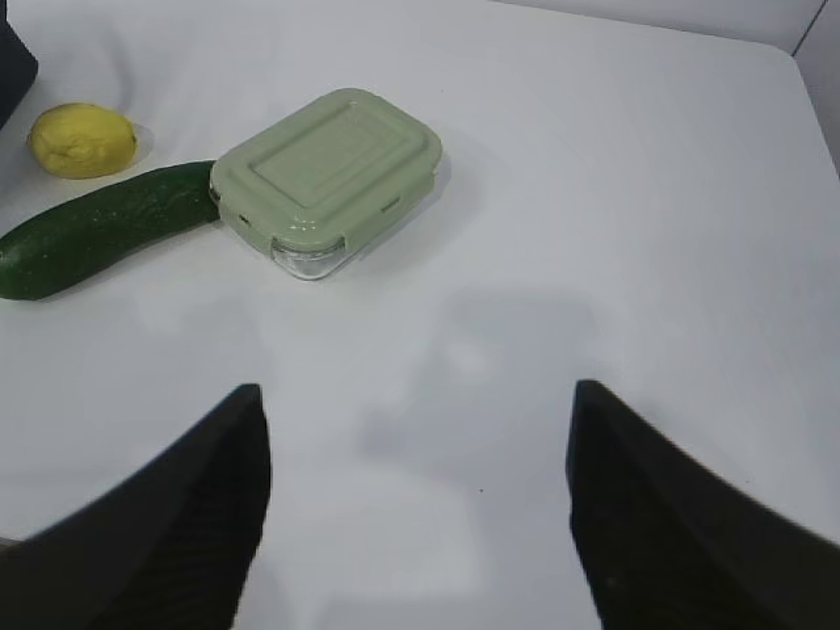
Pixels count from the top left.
How far forward of the tool tip is the lunch box located at [328, 177], along the tool axis?

11.6 inches

Which way must you shift to be aligned with the lunch box located at [328, 177]: left or right?

left

